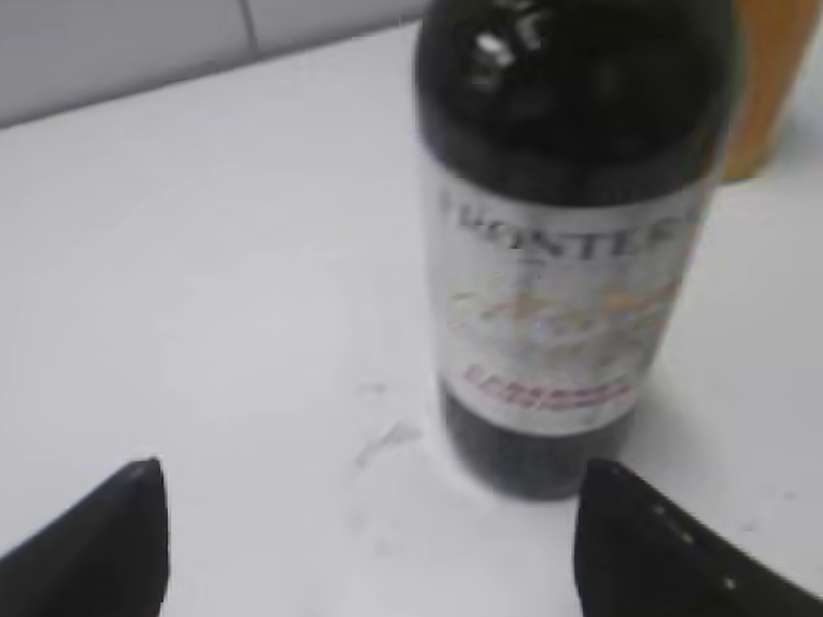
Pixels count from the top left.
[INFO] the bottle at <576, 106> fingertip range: 7.7 cm.
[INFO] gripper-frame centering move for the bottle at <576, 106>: 3.4 cm to the right; 6.4 cm up.
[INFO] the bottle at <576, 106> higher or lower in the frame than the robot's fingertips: Higher.
